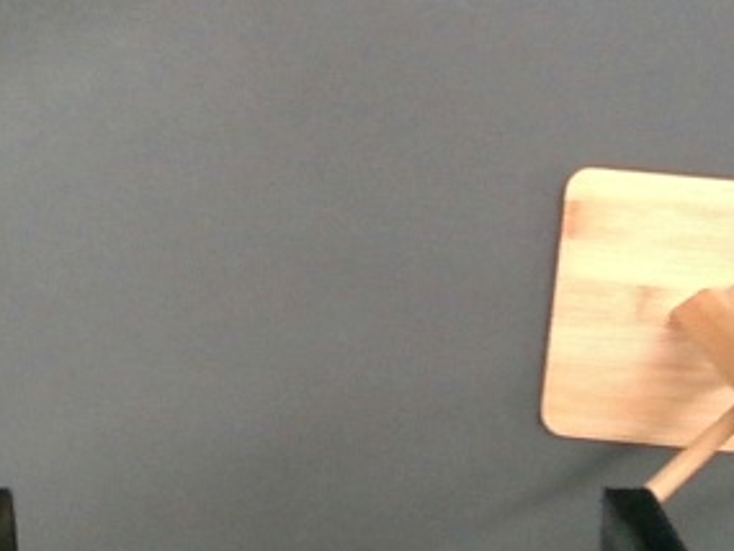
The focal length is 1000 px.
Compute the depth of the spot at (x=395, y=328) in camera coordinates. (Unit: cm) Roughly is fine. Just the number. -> 61
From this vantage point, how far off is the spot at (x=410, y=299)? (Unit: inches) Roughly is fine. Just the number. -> 24
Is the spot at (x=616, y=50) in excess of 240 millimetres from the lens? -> Yes.
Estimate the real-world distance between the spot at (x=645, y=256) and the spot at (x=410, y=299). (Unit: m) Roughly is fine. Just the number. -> 0.14
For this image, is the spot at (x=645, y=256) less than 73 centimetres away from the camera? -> Yes.
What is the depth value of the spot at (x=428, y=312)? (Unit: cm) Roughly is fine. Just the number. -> 60
